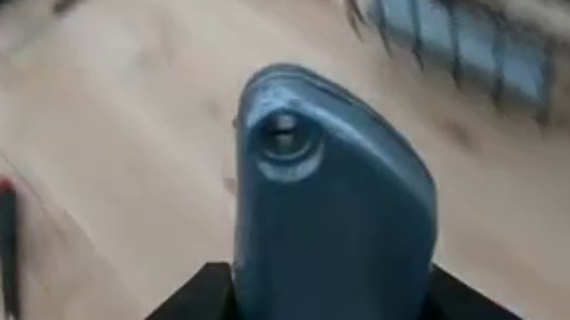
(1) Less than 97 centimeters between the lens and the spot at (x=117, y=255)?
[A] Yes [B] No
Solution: [A]
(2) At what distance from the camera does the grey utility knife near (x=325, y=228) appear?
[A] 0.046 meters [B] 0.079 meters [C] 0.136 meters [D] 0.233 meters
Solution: [B]
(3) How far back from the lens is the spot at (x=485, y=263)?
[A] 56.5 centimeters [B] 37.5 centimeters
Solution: [B]
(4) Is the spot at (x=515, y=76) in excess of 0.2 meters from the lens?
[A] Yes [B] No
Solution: [A]
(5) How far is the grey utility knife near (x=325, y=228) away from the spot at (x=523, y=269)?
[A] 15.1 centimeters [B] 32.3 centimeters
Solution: [B]
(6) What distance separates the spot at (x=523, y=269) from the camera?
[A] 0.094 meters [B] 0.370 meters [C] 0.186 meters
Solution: [B]
